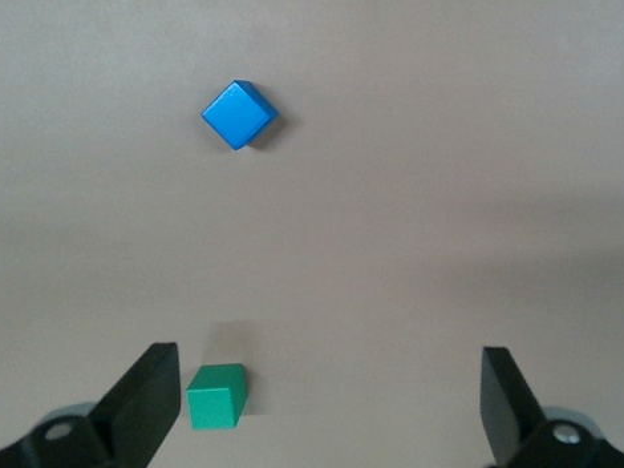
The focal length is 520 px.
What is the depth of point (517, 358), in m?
0.592
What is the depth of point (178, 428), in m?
0.614
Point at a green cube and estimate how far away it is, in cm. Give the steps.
Pixel: (217, 396)
Opposite edges: (216, 364), (216, 428)
Apparent span = 428 - 364 = 64 px
Physical span ≈ 6.7 cm
Depth = focal length × physical span / apparent span = 520 × 6.7 / 64 = 54.4 cm
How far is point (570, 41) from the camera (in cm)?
52.9
